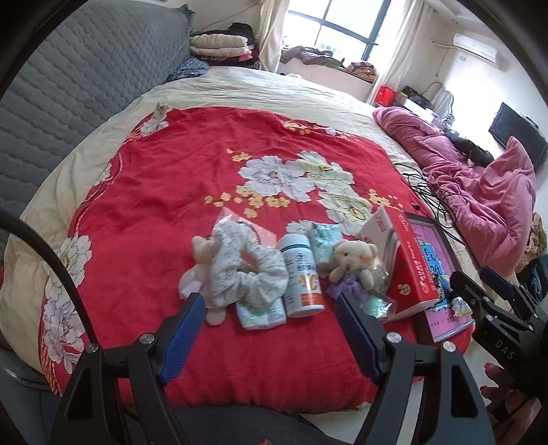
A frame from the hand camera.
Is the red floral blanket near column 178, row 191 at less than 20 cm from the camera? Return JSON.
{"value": false}
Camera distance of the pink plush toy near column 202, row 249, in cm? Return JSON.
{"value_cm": 24.4}
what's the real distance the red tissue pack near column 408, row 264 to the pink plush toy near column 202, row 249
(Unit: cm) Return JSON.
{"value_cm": 28.3}
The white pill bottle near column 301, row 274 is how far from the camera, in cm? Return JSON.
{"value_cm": 26.0}
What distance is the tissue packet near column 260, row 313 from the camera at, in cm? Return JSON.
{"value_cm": 23.6}
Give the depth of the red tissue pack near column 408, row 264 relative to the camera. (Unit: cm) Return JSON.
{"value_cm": 25.8}
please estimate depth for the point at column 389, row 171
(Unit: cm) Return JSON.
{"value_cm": 61.8}
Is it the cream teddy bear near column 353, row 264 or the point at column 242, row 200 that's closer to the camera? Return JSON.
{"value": "cream teddy bear near column 353, row 264"}
